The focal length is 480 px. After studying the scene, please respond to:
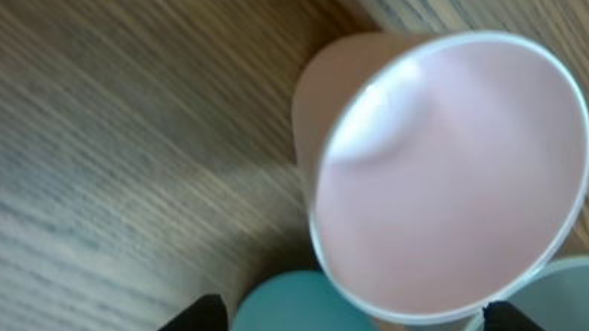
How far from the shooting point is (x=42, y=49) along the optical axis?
16.6 centimetres

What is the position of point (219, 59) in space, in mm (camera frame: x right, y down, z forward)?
(-26, -38, 176)

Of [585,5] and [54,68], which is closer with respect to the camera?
[54,68]

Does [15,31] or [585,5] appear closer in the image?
[15,31]

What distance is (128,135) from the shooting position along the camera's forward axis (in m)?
0.181

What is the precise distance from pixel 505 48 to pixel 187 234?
0.461 ft

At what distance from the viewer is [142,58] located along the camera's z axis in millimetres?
172

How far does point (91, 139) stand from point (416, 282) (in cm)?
12.2

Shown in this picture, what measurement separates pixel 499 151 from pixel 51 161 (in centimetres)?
15.3

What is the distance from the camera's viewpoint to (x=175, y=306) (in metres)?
0.211

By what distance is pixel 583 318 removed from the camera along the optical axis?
166 mm

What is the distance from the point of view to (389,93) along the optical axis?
0.607 ft

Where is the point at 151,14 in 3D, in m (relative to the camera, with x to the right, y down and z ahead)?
(-0.047, -0.051, 0.167)

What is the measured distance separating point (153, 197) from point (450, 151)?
0.112 m

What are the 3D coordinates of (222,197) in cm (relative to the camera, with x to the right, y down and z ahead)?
(-2.8, 1.2, 19.6)

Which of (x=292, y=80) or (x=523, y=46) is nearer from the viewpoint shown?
(x=523, y=46)

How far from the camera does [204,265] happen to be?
0.677 ft

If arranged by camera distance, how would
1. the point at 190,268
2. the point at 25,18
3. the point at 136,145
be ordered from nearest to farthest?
the point at 25,18 → the point at 136,145 → the point at 190,268

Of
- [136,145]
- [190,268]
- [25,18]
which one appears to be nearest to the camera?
[25,18]

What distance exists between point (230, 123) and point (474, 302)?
4.22 inches

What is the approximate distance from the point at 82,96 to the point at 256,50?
61mm

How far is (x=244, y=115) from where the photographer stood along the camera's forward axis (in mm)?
185

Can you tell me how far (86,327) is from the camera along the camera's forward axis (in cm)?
20.8
